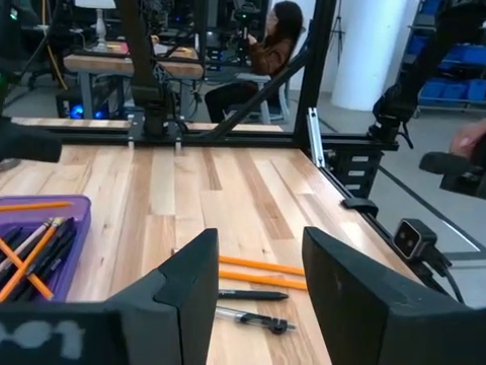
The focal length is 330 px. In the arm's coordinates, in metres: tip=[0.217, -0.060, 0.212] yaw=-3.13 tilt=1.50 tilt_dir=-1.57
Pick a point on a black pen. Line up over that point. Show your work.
Black pen: pixel (226, 294)
Going straight down, the gripper lands: below the image
Offset right in the image ~ 0.002 m
Offset up in the image ~ 0.200 m
Image right, in the arm's axes = (cos(yaw), sin(yaw)) = (cos(-3.13), sin(-3.13)) = (-1.000, -0.012)
Image up, in the arm's axes = (-sin(yaw), cos(yaw)) = (0.012, -1.000)
Move = offset right * image right + offset up * image up = 0.002 * (-1.000, -0.012) + 0.200 * (0.012, -1.000) = (0.000, -0.200) m
Goal = tip + move = (0.217, -0.060) + (0.000, -0.200) = (0.217, -0.260) m
Length of the move = sqrt(0.000**2 + (-0.200)**2) = 0.200 m
Lined up already (within 0.02 m)? 0.200 >= 0.02, so no
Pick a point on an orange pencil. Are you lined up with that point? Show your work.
Orange pencil: pixel (16, 262)
Going straight down, the gripper lands: below the image
Offset right in the image ~ -0.238 m
Offset up in the image ~ 0.207 m
Image right, in the arm's axes = (cos(yaw), sin(yaw)) = (cos(-3.13), sin(-3.13)) = (-1.000, -0.012)
Image up, in the arm's axes = (-sin(yaw), cos(yaw)) = (0.012, -1.000)
Move = offset right * image right + offset up * image up = -0.238 * (-1.000, -0.012) + 0.207 * (0.012, -1.000) = (0.240, -0.204) m
Goal = tip + move = (0.217, -0.060) + (0.240, -0.204) = (0.457, -0.264) m
Length of the move = sqrt(0.240**2 + (-0.204)**2) = 0.315 m
Lined up (within 0.02 m)? 0.315 >= 0.02, so no
